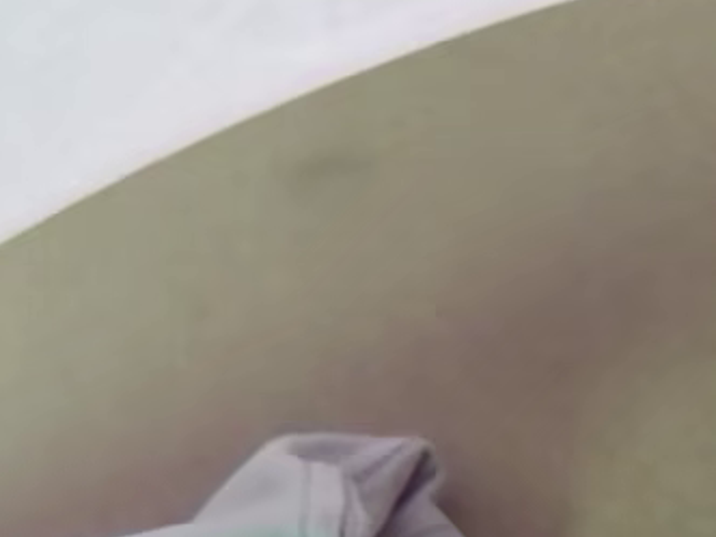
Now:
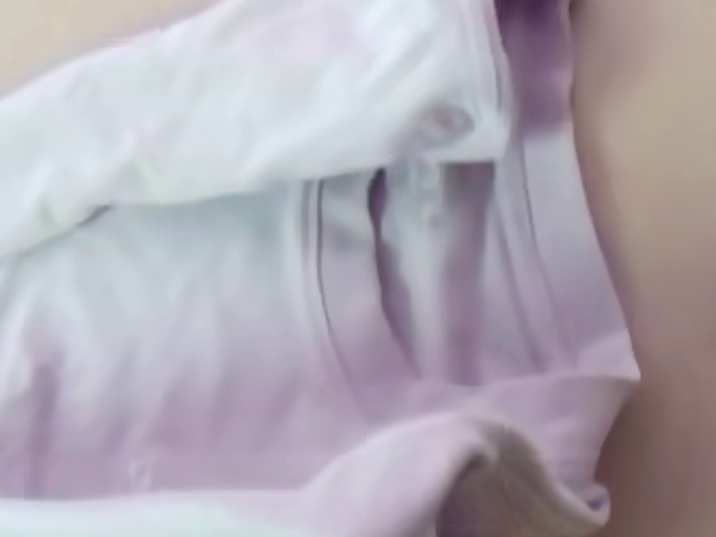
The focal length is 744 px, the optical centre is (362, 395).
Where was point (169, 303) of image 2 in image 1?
out of view
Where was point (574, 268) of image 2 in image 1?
out of view
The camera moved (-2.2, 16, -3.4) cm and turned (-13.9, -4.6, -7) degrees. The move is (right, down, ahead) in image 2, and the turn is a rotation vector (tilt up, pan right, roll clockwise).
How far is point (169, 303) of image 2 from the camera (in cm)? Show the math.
In image 1: out of view, so can't triangulate
Estimated depth: about 26.1 cm
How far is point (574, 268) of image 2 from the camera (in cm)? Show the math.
In image 1: out of view, so can't triangulate
Estimated depth: about 20.7 cm
